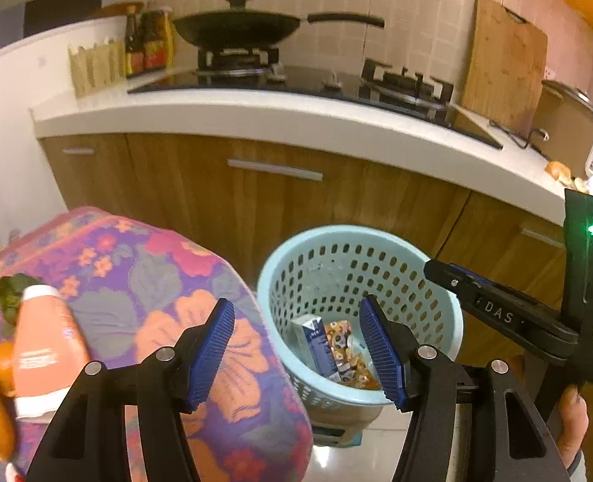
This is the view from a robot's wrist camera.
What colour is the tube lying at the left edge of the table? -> The tube is orange with a white end.
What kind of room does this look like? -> It looks like a kitchen, with a gas stove set into a pale countertop above wooden cabinets.
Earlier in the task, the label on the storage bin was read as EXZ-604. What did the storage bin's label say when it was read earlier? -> EXZ-604
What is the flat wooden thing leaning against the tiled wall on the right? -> It looks like a wooden cutting board.
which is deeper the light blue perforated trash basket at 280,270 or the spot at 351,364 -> spot at 351,364
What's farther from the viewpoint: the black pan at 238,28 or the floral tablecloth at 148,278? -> black pan
